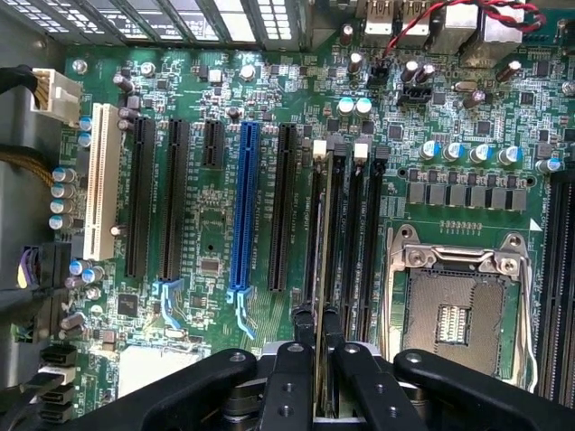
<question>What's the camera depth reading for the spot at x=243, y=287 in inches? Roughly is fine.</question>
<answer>8 inches</answer>
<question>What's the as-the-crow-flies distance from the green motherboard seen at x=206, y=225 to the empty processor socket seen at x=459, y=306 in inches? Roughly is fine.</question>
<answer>6 inches</answer>
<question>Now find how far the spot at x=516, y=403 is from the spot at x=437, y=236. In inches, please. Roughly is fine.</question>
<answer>5 inches</answer>
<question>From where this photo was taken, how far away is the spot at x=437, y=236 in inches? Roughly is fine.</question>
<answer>7 inches</answer>
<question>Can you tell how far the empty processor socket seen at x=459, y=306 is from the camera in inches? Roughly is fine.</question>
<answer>7 inches</answer>
